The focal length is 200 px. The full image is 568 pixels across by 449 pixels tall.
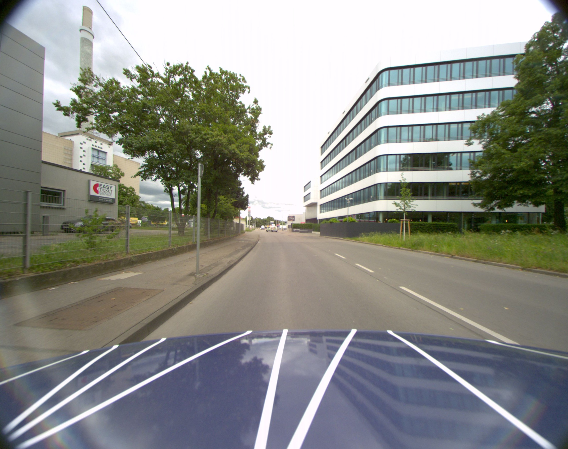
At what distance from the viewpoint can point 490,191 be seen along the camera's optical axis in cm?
1503

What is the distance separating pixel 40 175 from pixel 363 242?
24322 mm

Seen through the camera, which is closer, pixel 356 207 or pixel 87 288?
pixel 87 288

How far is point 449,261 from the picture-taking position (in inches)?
353

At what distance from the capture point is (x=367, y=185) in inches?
1113

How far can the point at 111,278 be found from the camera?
18.4 feet

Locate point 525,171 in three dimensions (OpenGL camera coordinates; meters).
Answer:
(14.98, 3.26, -12.44)

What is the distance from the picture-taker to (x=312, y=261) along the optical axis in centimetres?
937

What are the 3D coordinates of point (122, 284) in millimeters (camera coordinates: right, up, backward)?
(-4014, -1505, -5098)

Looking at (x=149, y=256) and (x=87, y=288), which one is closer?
(x=87, y=288)

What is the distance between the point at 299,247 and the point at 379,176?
55.3ft

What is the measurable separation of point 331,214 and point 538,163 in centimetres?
3021

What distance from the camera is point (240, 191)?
92.3 ft

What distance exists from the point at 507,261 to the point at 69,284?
13.3m

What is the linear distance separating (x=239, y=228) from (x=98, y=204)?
15044 millimetres

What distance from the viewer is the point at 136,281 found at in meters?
5.44

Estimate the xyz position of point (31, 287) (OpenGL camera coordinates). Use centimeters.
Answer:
(-472, -118, -384)

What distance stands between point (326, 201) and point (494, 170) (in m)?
32.0

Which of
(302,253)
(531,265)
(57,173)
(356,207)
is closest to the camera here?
(531,265)

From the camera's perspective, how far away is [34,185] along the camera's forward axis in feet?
44.7

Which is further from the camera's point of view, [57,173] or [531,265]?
[57,173]

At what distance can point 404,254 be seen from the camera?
442 inches

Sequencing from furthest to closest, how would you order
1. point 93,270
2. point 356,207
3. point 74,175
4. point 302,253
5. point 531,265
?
point 356,207 → point 74,175 → point 302,253 → point 531,265 → point 93,270
